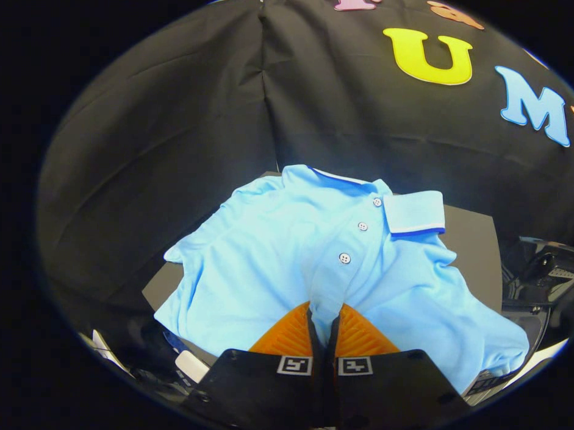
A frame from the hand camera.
Could you estimate how much farther the spot at x=242, y=128 is from the camera than the light blue polo shirt located at x=275, y=265? Roughly is fine.
about 0.49 m

Which is the closer of the two, the spot at x=279, y=116 or the spot at x=464, y=307?
the spot at x=464, y=307

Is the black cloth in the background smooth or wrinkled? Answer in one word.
Wrinkled

Let me know the depth of the spot at x=213, y=310. Roughly is fine.
about 0.16 m

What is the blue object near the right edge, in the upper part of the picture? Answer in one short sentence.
It is a blue letter M.

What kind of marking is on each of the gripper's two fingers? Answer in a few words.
Black and white square markers

Can you estimate how far the light blue polo shirt located at x=275, y=265 is from the spot at x=242, y=128? Roughly is fine.
about 0.67 m

